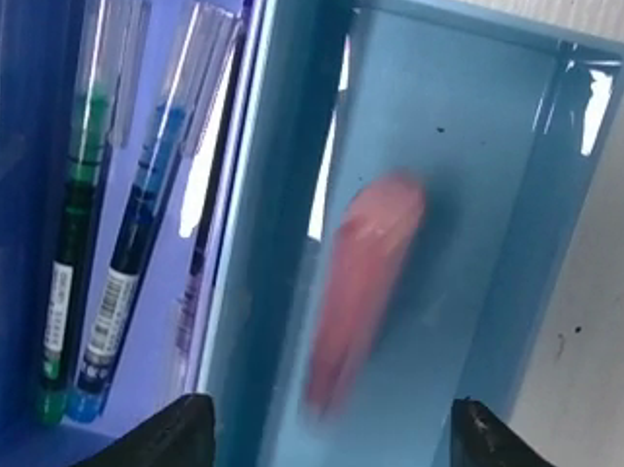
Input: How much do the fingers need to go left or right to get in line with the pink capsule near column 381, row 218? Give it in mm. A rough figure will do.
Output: right 12 millimeters
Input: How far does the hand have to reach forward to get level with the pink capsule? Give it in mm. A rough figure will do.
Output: 85 millimeters
